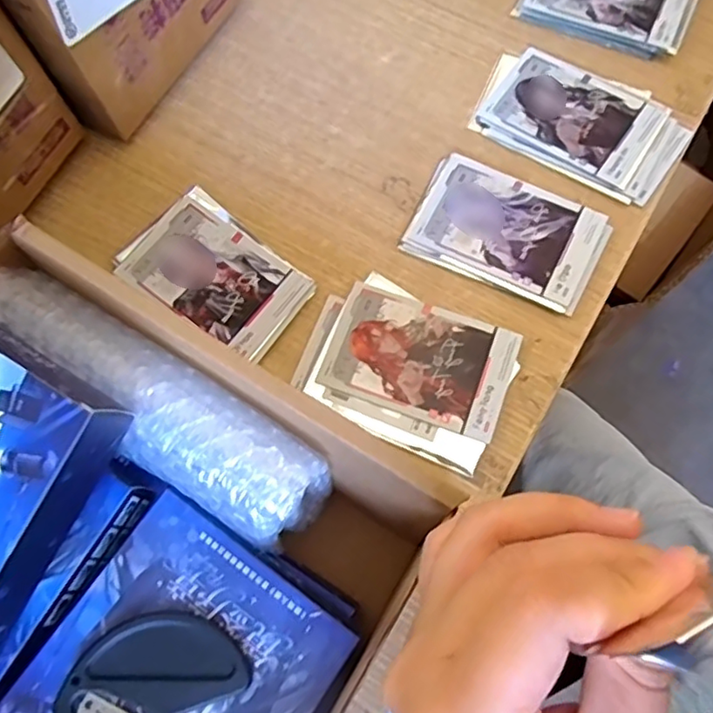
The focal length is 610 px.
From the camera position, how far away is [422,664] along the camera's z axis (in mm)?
153

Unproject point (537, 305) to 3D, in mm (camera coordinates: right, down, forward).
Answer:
(103, -29, 344)

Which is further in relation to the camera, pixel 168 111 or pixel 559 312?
pixel 168 111

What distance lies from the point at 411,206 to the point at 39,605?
0.280 metres

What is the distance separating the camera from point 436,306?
344 mm

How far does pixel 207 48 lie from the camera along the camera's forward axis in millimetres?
419

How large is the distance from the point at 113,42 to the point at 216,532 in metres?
0.275

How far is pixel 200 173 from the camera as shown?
38.0 centimetres

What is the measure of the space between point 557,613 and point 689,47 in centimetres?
41.4

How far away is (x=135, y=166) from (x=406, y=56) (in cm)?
19.4

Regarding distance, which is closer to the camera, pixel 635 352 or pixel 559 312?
pixel 559 312

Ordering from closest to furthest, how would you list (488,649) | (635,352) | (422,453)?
(488,649) → (422,453) → (635,352)

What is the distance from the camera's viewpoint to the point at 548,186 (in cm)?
37.4

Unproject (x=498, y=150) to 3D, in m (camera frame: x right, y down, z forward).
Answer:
(0.090, -0.130, 0.382)

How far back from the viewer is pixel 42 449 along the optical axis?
0.207 m

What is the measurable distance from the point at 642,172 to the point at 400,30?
189 millimetres

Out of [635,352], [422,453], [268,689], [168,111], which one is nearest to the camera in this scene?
[268,689]

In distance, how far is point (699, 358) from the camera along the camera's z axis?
109.2 centimetres

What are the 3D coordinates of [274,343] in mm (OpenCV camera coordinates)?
(-46, -7, 341)

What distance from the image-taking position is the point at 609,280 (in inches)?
13.74

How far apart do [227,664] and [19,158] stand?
0.954ft

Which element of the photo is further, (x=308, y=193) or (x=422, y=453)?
(x=308, y=193)

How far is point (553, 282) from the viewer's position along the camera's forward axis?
343 mm
